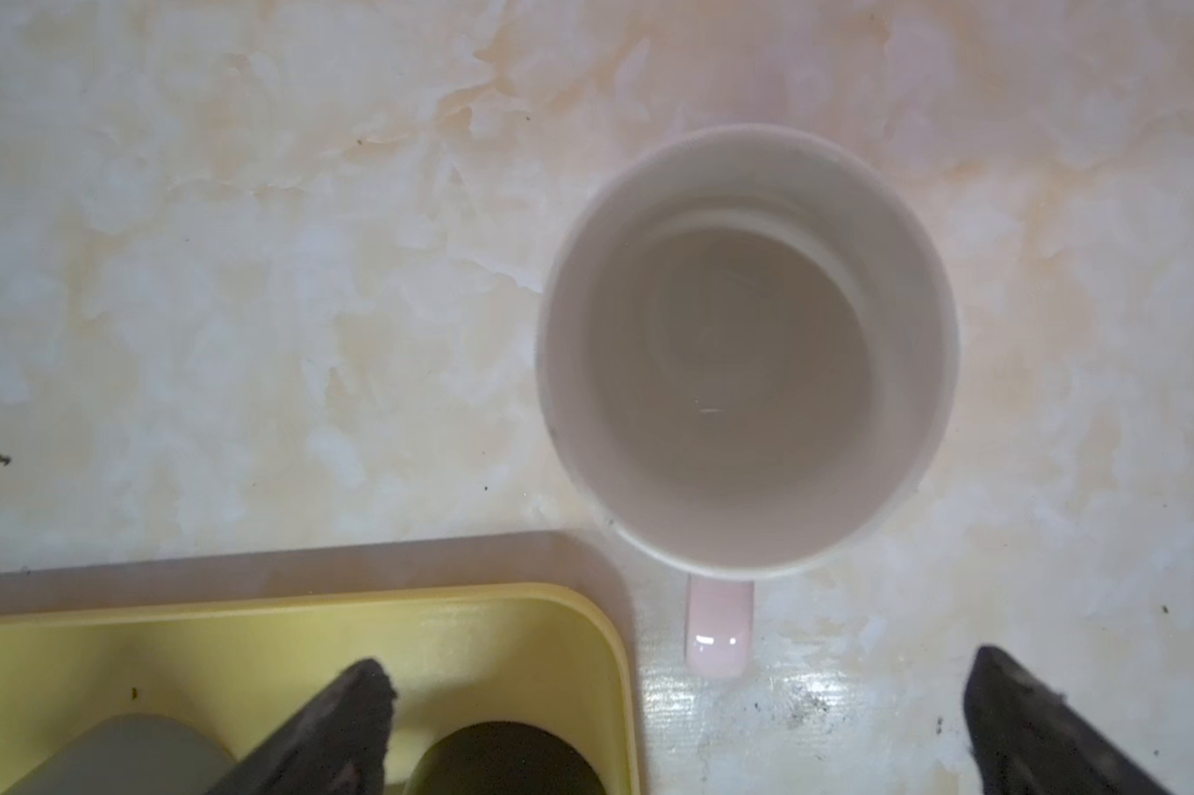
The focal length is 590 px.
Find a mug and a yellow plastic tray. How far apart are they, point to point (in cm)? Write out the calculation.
Mug: pixel (748, 340), depth ~ 21.1 cm
Yellow plastic tray: pixel (509, 650), depth ~ 21.9 cm
Offset across the image ~ 13.9 cm
Depth offset = 21.9 - 21.1 = 0.8 cm
Total distance = sqrt(offset across the image**2 + depth offset**2) = sqrt(13.9**2 + 0.8**2) = 13.9 cm
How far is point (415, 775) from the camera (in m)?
0.07
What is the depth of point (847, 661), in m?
0.22
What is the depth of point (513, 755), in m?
0.21
